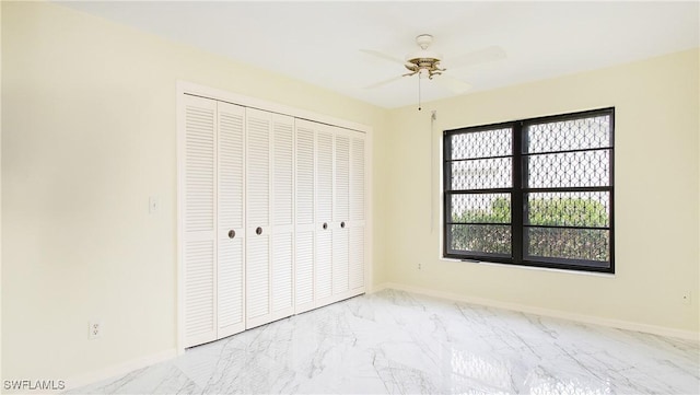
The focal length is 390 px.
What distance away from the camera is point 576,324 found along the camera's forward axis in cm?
369

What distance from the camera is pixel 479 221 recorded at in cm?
457

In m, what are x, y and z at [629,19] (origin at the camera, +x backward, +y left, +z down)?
(-2.68, -1.94, -1.23)

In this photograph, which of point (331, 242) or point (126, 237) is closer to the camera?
point (126, 237)

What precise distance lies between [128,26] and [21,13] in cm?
60

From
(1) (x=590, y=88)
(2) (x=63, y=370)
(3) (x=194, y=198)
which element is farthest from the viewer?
(1) (x=590, y=88)

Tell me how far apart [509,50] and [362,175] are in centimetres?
224

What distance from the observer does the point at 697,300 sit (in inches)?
128

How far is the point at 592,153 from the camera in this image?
3.83 m

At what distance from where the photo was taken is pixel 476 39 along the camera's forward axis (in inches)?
118

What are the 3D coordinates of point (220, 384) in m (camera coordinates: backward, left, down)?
(-2.51, 0.84, 1.22)

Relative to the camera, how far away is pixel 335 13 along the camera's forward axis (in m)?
2.59

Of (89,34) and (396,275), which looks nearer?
(89,34)

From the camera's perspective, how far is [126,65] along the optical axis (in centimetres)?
275

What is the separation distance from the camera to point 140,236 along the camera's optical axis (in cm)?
280

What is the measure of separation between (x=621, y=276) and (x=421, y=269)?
210 centimetres

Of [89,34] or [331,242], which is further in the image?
[331,242]

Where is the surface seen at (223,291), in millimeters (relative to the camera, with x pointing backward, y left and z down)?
(-3322, 1086, 809)

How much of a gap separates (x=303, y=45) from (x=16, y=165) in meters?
2.07

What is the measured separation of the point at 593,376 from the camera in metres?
2.61

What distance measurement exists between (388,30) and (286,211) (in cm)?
197

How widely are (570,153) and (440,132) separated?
144 centimetres

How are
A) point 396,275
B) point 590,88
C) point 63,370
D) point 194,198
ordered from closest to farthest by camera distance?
1. point 63,370
2. point 194,198
3. point 590,88
4. point 396,275
